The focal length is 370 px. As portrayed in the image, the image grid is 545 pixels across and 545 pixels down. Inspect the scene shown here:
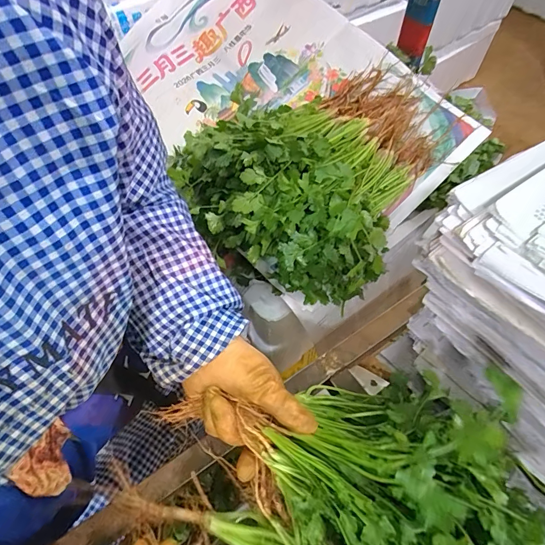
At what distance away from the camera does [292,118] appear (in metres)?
0.50

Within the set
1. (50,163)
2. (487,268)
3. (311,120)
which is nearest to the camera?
(50,163)

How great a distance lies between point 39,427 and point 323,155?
1.251 ft

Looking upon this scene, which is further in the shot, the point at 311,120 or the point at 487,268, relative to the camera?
the point at 311,120

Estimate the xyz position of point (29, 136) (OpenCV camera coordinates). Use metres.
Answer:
(-0.112, -0.063, 0.168)

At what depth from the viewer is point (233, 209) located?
41.3 cm

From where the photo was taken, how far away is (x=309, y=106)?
529 millimetres

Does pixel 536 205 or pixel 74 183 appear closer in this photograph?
pixel 74 183

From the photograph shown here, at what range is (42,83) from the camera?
6.37 inches

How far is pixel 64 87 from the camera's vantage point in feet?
0.55

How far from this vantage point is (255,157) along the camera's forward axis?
1.379 ft

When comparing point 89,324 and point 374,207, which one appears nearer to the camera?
point 89,324

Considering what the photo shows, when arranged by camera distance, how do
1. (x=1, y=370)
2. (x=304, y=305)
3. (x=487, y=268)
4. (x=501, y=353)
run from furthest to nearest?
(x=304, y=305), (x=501, y=353), (x=487, y=268), (x=1, y=370)

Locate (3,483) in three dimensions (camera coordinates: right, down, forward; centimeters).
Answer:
(-23.9, 18.7, 33.1)

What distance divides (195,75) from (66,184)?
1.478 ft

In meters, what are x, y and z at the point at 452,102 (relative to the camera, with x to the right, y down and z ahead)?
(0.270, -0.255, 0.558)

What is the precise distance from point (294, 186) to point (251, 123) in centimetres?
11.7

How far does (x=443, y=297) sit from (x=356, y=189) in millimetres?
183

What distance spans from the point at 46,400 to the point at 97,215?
0.13 metres

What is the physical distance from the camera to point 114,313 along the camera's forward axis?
273mm

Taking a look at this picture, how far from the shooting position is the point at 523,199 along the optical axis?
0.27m

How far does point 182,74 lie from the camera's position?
0.56m

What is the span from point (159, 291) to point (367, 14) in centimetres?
150.2
